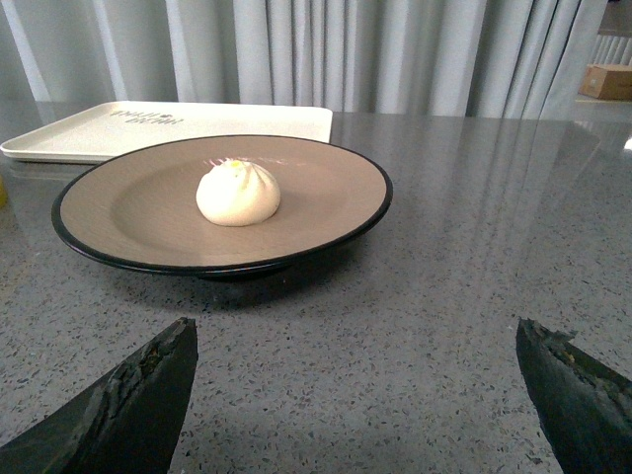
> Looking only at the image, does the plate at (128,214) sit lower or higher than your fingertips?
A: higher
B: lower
A
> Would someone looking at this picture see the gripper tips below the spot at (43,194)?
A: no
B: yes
B
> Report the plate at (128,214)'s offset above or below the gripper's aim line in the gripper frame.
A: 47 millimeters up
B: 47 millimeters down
B
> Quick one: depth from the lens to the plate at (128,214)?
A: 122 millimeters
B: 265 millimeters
B
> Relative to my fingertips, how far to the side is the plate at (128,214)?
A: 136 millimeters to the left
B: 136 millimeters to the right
A
